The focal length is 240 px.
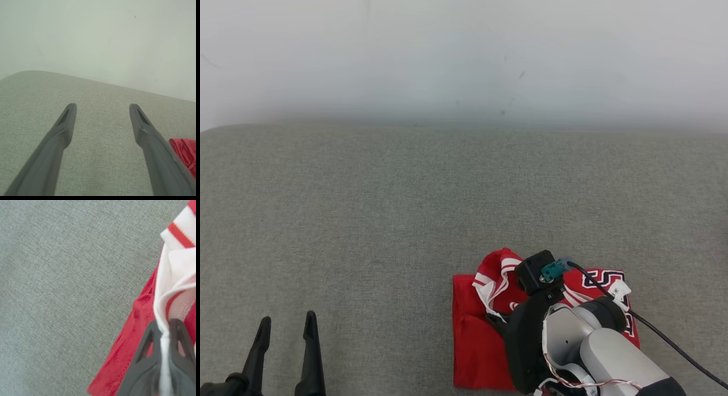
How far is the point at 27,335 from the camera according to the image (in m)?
0.23

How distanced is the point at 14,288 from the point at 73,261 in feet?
0.23

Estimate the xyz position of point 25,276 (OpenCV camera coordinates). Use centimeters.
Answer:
(-6.4, -1.9, 25.3)

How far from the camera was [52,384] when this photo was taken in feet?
0.67

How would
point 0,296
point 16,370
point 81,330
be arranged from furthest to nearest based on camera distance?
point 0,296 → point 16,370 → point 81,330

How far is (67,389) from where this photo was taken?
196mm

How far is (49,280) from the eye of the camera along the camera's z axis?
0.23 meters

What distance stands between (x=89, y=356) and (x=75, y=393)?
31 millimetres

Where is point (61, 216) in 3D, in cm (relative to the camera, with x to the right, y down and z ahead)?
(-3.1, -7.5, 24.7)

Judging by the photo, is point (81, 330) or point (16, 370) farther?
point (16, 370)

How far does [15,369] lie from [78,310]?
80mm

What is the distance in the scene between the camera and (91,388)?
0.582ft

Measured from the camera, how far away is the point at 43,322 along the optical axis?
0.23m

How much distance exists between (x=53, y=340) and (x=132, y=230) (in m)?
0.11

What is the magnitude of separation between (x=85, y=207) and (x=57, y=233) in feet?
0.11

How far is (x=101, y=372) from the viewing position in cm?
17.6

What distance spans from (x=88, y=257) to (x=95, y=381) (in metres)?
0.10

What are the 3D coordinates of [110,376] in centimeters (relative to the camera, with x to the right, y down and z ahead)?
(0.8, 5.6, 16.9)

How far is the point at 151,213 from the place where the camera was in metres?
0.19

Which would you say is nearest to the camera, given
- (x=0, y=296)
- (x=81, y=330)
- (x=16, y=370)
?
(x=81, y=330)

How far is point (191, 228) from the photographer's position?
0.11m

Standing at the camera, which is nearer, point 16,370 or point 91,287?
point 91,287
